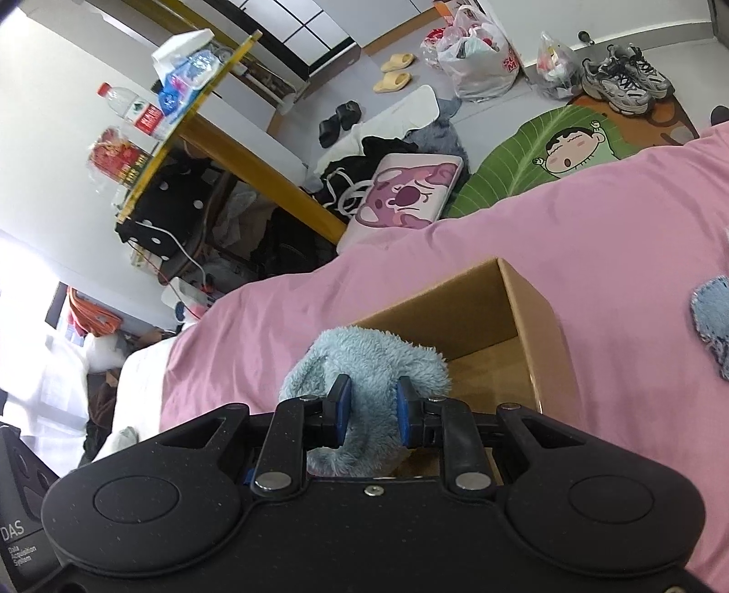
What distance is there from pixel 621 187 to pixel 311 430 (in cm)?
28.6

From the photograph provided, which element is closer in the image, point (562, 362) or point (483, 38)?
point (562, 362)

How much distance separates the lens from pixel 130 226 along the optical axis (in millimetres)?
968

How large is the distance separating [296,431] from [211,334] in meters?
0.517

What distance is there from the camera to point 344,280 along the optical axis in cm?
38.0

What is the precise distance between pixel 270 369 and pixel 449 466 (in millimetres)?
383

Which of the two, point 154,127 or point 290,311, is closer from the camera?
point 290,311

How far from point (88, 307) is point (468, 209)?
6.621ft

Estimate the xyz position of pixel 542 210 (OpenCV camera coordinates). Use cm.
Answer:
(14.4, -7.8, 26.0)

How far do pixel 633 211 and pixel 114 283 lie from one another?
1.604 meters

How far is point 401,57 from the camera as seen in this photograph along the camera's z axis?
1463mm

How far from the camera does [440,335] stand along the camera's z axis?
23.2cm

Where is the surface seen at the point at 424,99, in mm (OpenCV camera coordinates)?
(206, -846, 1233)

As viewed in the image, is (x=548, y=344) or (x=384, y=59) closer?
(x=548, y=344)

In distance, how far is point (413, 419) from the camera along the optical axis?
3.77 inches

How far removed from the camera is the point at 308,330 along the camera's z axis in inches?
15.11

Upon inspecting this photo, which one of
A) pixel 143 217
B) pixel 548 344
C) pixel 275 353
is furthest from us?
pixel 143 217

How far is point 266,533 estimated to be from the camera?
0.042 metres

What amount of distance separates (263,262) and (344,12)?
1758 mm

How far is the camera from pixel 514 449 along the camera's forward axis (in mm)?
70

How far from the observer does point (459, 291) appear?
0.635 feet

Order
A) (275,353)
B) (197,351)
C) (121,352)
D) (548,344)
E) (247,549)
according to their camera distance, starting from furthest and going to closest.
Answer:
(121,352) → (197,351) → (275,353) → (548,344) → (247,549)

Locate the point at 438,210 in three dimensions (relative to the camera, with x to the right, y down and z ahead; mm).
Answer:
(173, -248, 888)
